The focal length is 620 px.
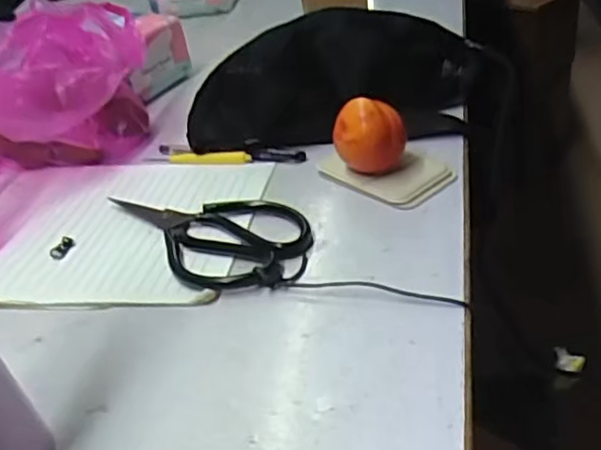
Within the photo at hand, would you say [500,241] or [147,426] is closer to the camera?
[147,426]

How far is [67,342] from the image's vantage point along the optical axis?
15.94 inches

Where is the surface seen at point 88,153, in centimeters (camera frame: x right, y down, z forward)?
(-18.7, -6.3, 58.6)

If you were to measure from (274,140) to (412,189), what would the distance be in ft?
0.484

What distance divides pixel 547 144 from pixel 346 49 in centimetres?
147.8

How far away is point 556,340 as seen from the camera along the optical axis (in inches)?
75.10

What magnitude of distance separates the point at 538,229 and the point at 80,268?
1745 millimetres

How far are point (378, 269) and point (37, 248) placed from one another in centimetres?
26.6

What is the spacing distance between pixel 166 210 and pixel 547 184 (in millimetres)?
1691

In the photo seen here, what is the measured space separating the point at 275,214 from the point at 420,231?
116mm

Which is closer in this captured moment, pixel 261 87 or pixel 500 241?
pixel 261 87

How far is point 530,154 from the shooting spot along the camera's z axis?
1.835 m

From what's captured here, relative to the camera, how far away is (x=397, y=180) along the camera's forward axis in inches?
19.45

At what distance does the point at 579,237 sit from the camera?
1938 mm

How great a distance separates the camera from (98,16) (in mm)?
592

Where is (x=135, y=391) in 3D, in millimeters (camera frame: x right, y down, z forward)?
(-94, 96, 363)

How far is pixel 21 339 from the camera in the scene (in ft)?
1.373

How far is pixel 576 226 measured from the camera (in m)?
1.946

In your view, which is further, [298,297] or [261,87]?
[261,87]

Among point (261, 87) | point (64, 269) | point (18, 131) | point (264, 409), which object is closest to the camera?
point (264, 409)

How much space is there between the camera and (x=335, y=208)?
0.487 meters

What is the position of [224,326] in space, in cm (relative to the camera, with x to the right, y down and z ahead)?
(-4.7, 6.4, 39.7)

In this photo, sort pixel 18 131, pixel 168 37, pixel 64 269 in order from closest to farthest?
pixel 64 269 → pixel 18 131 → pixel 168 37
